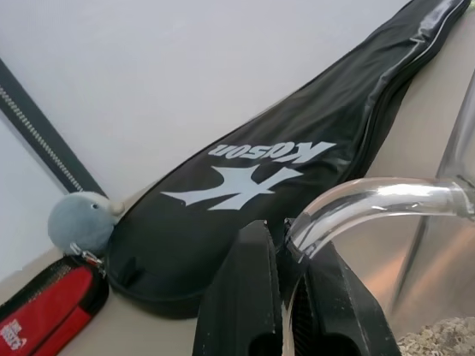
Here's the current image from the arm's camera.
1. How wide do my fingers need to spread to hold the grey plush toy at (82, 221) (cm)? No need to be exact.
7 cm.
